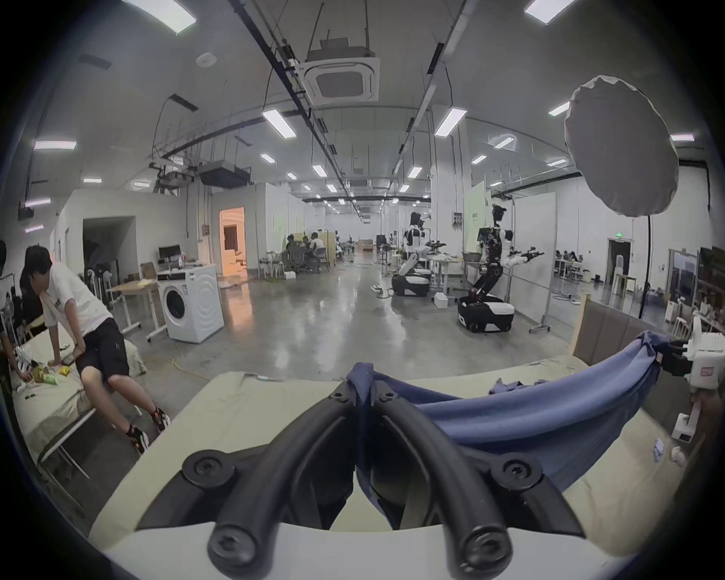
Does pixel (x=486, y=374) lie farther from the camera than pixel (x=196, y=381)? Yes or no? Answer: no
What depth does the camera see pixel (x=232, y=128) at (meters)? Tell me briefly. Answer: About 3.2 metres from the camera.
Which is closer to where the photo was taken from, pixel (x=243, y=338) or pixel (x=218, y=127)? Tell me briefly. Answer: Pixel (x=243, y=338) sits closer.
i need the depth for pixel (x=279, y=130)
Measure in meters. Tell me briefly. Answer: Somewhere near 3.4 metres.
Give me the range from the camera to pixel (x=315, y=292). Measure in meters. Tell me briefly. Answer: The depth is 4.4 metres.
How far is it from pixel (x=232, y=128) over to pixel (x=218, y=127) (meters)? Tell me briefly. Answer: Around 2.4 metres.
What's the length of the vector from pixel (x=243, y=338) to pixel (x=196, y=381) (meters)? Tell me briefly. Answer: Best guess: 0.9 metres.
